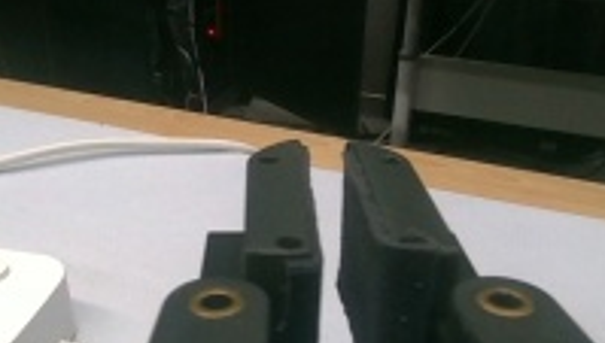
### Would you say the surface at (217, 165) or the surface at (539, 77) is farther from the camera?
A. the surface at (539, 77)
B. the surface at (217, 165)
A

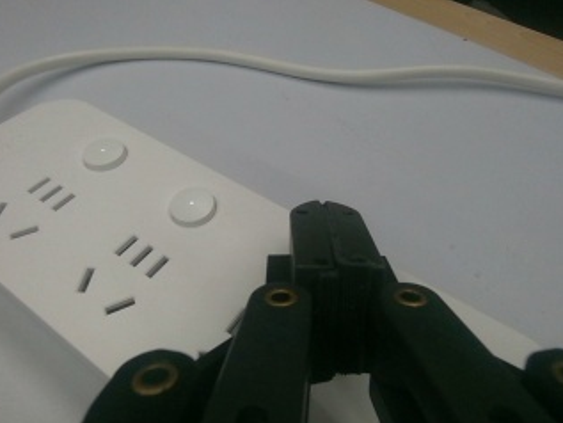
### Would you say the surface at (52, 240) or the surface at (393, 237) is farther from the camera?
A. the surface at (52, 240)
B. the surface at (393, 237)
B

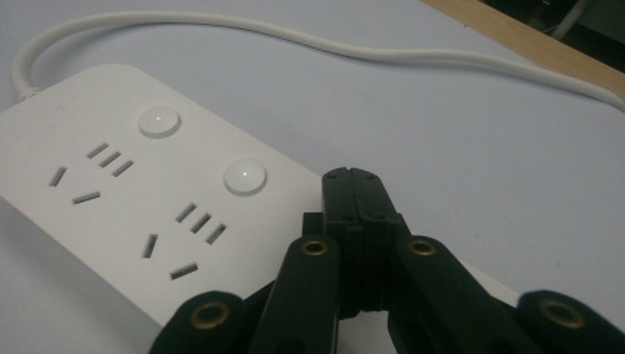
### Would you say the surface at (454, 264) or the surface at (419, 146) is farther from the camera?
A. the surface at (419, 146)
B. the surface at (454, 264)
A

